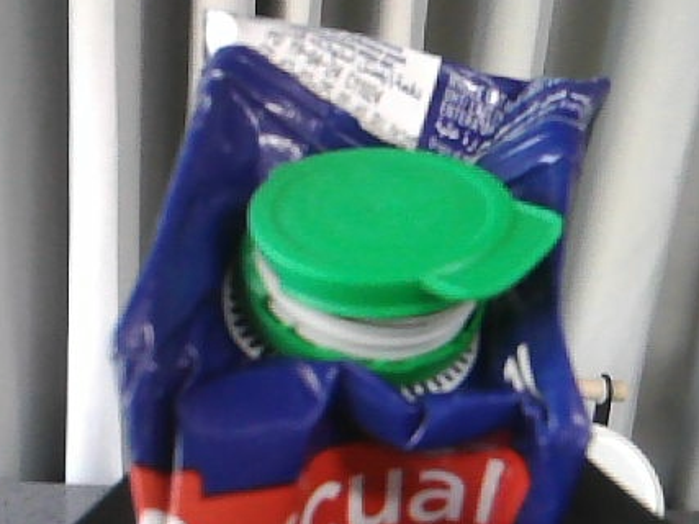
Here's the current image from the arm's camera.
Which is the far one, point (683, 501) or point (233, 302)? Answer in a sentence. That would be point (683, 501).
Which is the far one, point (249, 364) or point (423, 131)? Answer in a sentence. That would be point (423, 131).
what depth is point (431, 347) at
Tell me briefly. About 77 millimeters from the camera.
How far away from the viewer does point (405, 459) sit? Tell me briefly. About 79 millimeters from the camera.
